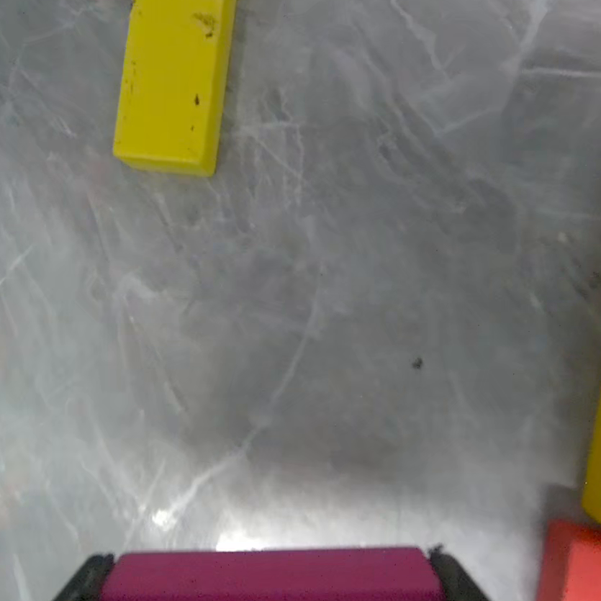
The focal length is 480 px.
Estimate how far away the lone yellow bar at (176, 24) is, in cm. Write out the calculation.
Actual size ≈ 3.1 cm
Opposite edges: (129, 19), (231, 31)
Apparent size = √((231 - 129)² + (31 - 19)²) = 103 px
Depth = focal length × actual size / apparent size = 480 × 3.1 / 103 = 14.4 cm
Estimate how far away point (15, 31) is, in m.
0.166
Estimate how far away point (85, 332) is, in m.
0.159
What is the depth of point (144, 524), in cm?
15.4
